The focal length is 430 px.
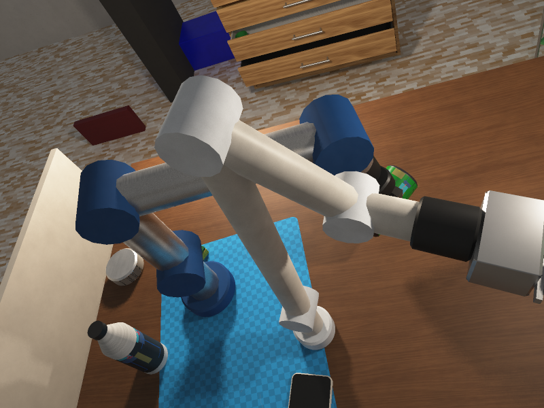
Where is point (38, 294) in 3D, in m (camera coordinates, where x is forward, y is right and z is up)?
(1.045, -0.569, -0.219)

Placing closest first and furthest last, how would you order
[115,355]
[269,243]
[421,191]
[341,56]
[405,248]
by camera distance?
[269,243], [115,355], [405,248], [421,191], [341,56]

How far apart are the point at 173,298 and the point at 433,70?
195.7cm

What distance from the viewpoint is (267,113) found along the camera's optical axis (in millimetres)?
2539

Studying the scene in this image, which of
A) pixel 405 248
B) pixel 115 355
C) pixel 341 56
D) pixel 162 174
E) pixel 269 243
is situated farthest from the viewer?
pixel 341 56

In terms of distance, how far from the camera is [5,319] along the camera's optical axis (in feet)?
3.101

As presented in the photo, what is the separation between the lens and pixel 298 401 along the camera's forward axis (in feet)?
2.398

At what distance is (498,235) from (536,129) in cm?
60.2

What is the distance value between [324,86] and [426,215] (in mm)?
2195

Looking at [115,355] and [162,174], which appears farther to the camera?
[115,355]

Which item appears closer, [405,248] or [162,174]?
[162,174]

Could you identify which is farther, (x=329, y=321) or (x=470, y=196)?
(x=470, y=196)

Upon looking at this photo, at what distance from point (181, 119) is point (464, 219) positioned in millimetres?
281

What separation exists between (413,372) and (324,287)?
21.7cm

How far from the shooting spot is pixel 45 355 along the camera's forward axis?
1.029 metres

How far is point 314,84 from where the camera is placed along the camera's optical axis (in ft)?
8.337

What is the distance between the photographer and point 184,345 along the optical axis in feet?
2.854

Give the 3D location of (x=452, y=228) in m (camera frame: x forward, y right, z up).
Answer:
(0.416, 0.175, -0.024)

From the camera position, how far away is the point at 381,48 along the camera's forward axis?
220.9 centimetres

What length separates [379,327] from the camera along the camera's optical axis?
0.763 metres

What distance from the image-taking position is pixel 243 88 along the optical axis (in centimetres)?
274.5

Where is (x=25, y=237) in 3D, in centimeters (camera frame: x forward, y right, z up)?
(104.2, -59.9, -8.2)

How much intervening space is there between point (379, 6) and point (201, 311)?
179.4cm
